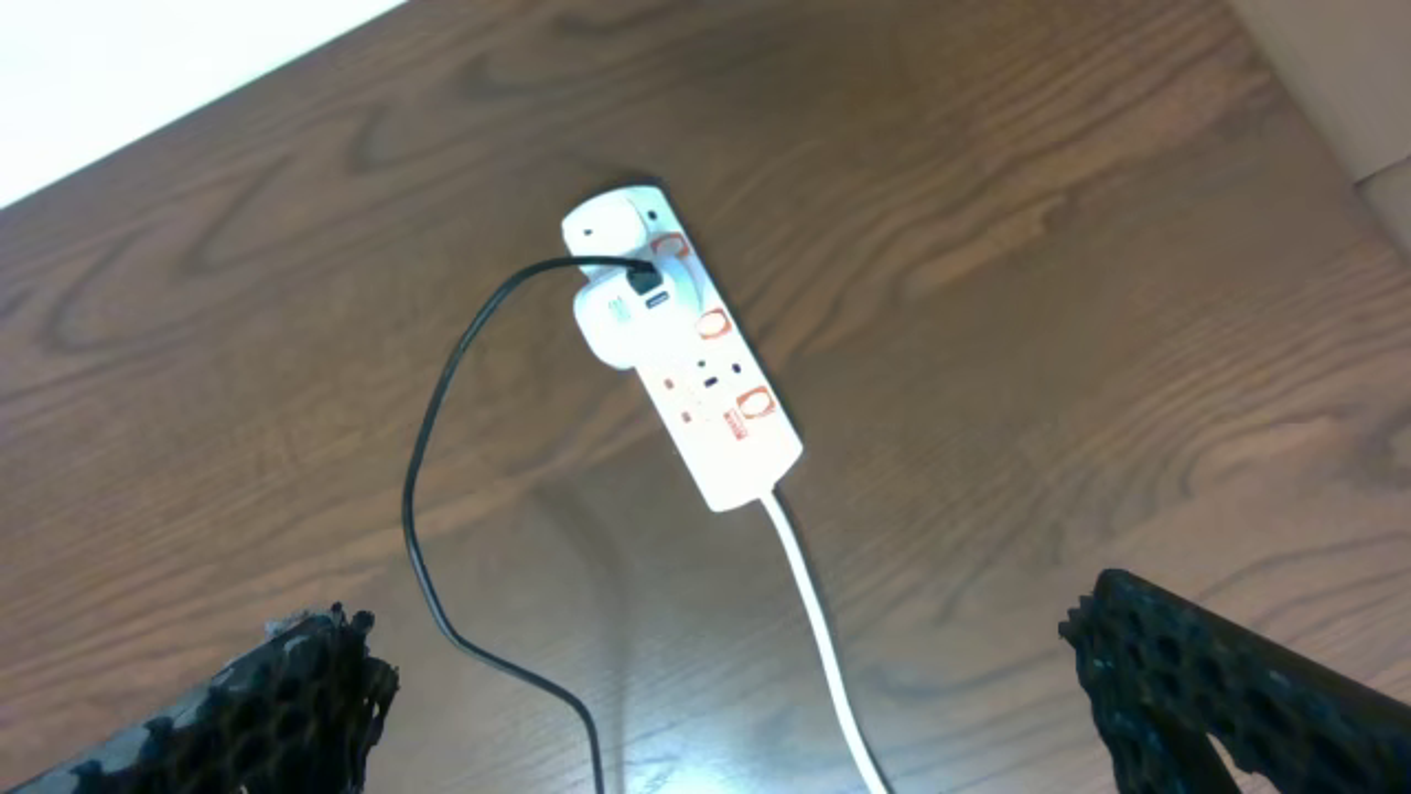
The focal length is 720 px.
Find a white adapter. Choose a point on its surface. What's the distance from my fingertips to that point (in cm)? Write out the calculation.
Where the fingertips would meet: pixel (697, 656), depth: about 9.5 cm
White adapter: pixel (658, 327), depth: about 39.7 cm
Forward = object depth - fingertip depth = 39.7 - 9.5 = 30.2 cm
Right of the fingertips: about -2.2 cm
Down from the fingertips: about -7.2 cm
Straight-line distance = sqrt(forward^2 + right^2 + down^2) = sqrt(30.2^2 + (-2.2)^2 + (-7.2)^2) = 31.1 cm
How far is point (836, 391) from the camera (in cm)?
44.2
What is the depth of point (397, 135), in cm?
48.6
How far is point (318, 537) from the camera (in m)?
0.453
